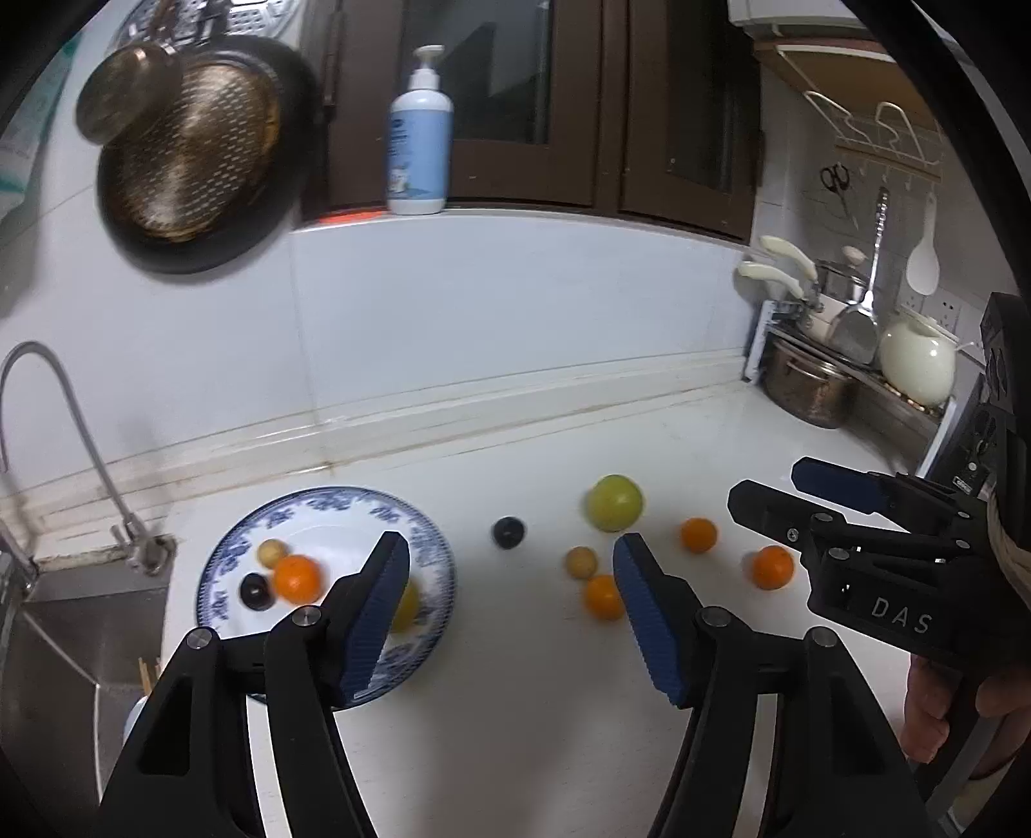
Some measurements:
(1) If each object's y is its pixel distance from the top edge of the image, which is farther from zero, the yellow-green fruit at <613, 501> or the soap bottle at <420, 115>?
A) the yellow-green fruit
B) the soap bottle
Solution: A
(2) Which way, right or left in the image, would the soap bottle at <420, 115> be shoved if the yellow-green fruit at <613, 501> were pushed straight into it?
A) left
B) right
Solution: A
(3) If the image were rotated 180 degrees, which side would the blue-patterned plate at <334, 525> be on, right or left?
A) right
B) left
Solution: A
